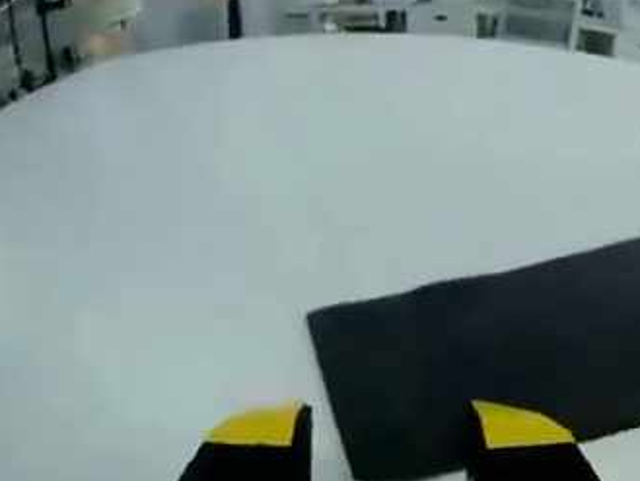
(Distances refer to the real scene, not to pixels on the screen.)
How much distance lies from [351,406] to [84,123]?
2.066 ft

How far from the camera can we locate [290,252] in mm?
236

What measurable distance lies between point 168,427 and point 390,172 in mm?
233

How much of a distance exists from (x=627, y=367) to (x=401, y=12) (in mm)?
2368

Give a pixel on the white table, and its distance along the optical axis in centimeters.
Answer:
(139, 203), 30.9 centimeters

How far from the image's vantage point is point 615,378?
0.13 metres

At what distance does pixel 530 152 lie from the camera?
315mm

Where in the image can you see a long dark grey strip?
(584, 339)

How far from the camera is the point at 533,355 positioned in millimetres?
154

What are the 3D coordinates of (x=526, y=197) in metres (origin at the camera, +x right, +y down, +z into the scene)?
(0.141, -0.030, 0.257)

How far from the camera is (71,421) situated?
151 millimetres

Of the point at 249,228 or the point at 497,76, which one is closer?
the point at 249,228

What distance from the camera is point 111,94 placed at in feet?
2.42

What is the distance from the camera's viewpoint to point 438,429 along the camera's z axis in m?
0.14

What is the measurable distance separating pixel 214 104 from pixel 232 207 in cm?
29.8

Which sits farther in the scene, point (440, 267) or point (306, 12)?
point (306, 12)

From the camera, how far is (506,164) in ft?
0.98

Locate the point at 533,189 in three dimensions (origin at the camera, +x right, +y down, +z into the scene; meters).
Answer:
(0.152, -0.036, 0.265)

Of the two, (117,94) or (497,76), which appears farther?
(117,94)
